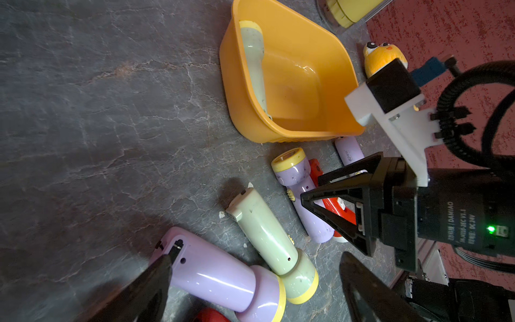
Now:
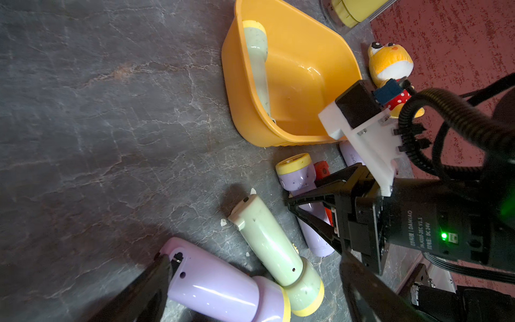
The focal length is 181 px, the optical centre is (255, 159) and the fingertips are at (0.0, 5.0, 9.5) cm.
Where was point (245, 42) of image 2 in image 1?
[242, 42]
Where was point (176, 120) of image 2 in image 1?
[176, 116]
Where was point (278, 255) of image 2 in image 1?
[275, 246]
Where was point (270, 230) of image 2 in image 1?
[267, 222]
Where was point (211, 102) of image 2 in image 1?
[209, 100]
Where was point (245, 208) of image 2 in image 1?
[242, 200]
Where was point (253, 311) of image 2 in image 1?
[250, 298]
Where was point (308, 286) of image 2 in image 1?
[303, 275]
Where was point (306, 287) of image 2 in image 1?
[301, 275]
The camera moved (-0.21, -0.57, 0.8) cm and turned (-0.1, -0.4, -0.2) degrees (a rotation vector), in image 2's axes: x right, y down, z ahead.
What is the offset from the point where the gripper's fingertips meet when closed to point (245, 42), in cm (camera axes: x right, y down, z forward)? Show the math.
Same point in image 1: (242, 42)
Lens distortion: small
With the camera's turn undone = (242, 42) rotated by (0.1, 0.4, 0.2) degrees = (244, 42)
Parallax in x = 244 - 245 = -1 px, too small to triangulate
Depth: about 16.8 cm
Right of the camera: about -1.0 cm
Down from the camera: about -10.1 cm
From the fingertips = (right, down, depth) - fingertips = (-1.0, -10.1, 16.8) - (0.0, 5.0, 9.5) = (-1.0, -15.1, 7.3) cm
Would the fingertips close on that exact spot? no
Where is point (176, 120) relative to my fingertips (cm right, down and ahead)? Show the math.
Same point in image 1: (176, 116)
Lens distortion: small
With the camera's turn undone = (176, 116) rotated by (0.1, 0.4, 0.2) degrees = (178, 116)
Parallax in y = 116 - 120 = -4 px, too small to triangulate
Depth: about 18.2 cm
Right of the camera: about -8.0 cm
Down from the camera: about -3.7 cm
From the fingertips = (right, down, depth) - fingertips = (-8.0, -3.7, 18.2) - (0.0, 5.0, 9.5) = (-8.0, -8.7, 8.7) cm
Would the fingertips close on that exact spot? no
